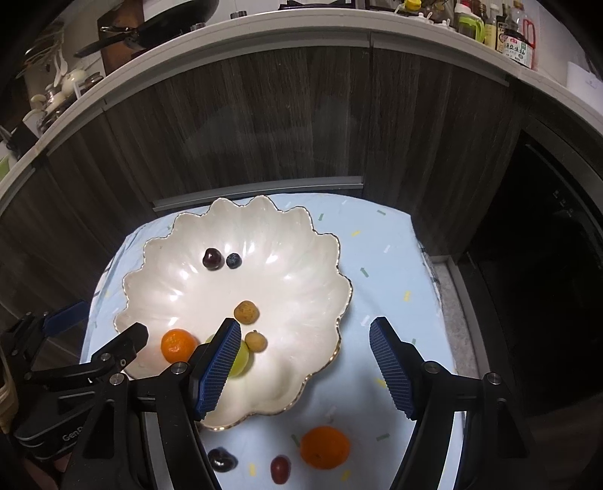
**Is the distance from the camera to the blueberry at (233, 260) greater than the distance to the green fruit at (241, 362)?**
yes

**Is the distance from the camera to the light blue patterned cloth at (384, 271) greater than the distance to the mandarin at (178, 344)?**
yes

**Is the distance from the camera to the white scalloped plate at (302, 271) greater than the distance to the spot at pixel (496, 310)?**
no

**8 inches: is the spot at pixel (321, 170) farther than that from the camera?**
yes

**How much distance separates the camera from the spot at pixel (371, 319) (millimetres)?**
approx. 262 millimetres

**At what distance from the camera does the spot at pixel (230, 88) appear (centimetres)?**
approx. 34.2 centimetres

